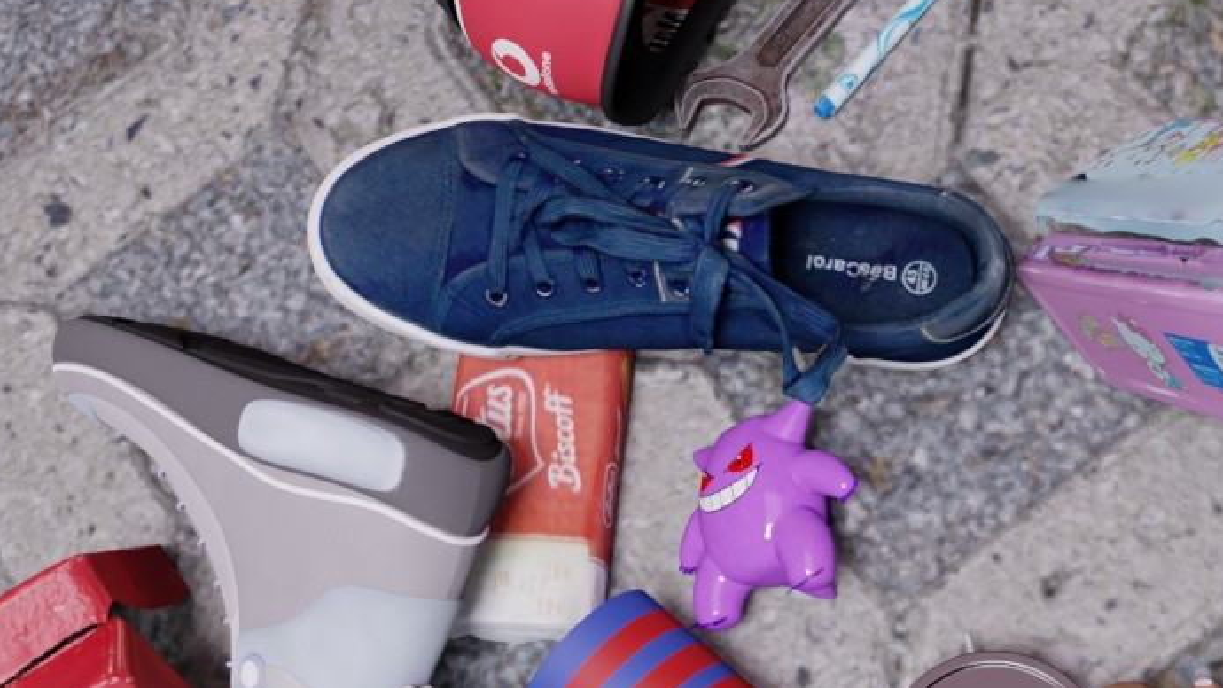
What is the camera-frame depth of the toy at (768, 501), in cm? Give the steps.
Edge pixels: (735, 424), (735, 625)
Real span parallel to the image plane ≈ 8.4 cm
Span in the image = 625 − 424 = 201 px
Focal length ≈ 1630 px
Depth = focal length × real span ÷ span in the image = 1630 × 8.4 ÷ 201 = 68.1 cm
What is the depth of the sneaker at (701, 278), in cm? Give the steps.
Edge pixels: (310, 207), (1004, 309)
Real span parallel to the image plane ≈ 27.9 cm
Span in the image = √((1004 − 310)² + (309 − 207)²) = 701 px
Depth = focal length × real span ÷ span in the image = 1630 × 27.9 ÷ 701 = 64.9 cm
